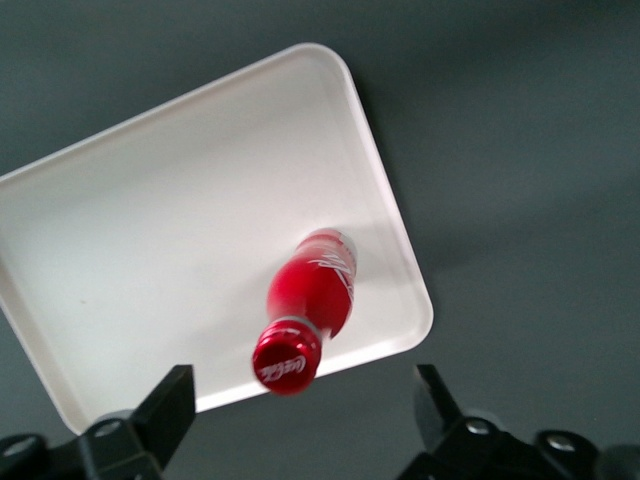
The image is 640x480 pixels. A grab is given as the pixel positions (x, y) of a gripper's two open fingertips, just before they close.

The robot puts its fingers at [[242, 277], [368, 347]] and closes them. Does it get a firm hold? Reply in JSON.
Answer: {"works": true}

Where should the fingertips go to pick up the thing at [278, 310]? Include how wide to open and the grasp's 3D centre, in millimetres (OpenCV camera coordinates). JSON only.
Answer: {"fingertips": [[248, 301], [350, 327]], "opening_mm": 50, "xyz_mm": [-12, 35, 183]}

